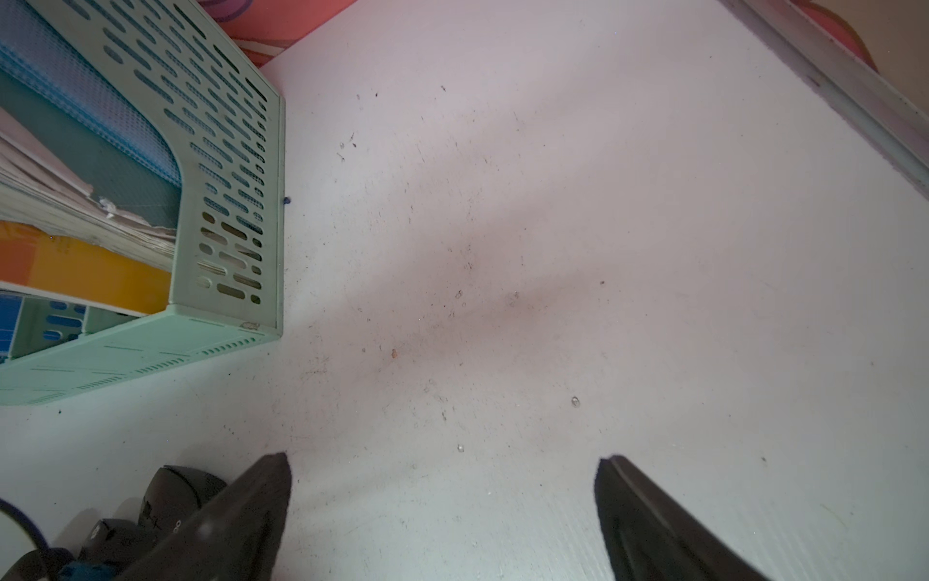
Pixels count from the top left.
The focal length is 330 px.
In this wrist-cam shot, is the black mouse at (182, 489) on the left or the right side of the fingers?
left

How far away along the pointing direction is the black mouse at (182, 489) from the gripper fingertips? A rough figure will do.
3 inches

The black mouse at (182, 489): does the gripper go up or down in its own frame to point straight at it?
down

